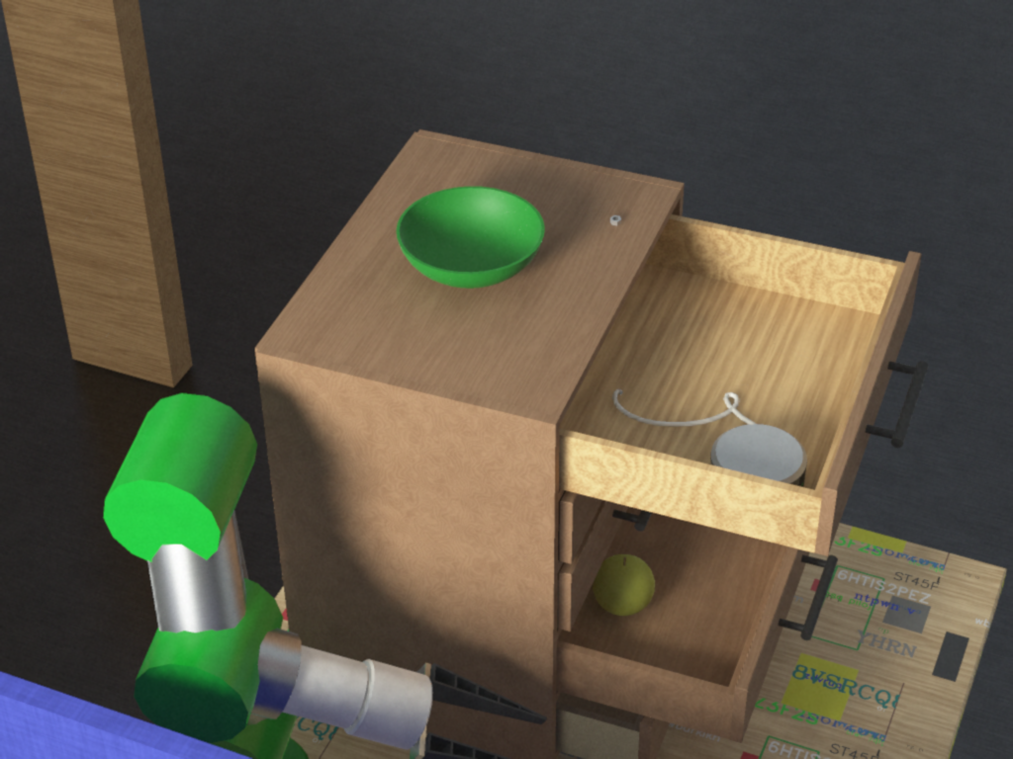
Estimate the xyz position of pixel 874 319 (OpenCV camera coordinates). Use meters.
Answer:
(0.363, -0.059, 1.929)

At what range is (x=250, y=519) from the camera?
326.4 centimetres

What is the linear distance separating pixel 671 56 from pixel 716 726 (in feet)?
8.903

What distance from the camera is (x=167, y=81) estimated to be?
4.312m

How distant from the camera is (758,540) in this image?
6.845 feet

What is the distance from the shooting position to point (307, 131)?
415.4 cm

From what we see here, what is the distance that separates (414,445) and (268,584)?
1.449 metres

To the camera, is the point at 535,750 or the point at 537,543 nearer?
the point at 537,543

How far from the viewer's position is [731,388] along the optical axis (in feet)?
6.073

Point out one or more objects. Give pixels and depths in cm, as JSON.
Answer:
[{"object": "bowl", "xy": [470, 235], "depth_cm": 188.0}]

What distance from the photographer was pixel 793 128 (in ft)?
13.606

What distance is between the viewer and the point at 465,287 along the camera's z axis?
70.80 inches

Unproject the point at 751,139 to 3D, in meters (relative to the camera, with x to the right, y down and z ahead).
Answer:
(0.517, -0.506, 4.117)

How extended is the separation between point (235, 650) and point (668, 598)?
535 mm

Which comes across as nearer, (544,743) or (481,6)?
(544,743)

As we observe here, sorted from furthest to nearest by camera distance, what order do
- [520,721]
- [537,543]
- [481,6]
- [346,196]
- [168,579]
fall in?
1. [481,6]
2. [346,196]
3. [520,721]
4. [537,543]
5. [168,579]

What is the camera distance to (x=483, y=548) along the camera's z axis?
71.39 inches

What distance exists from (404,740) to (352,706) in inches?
2.40
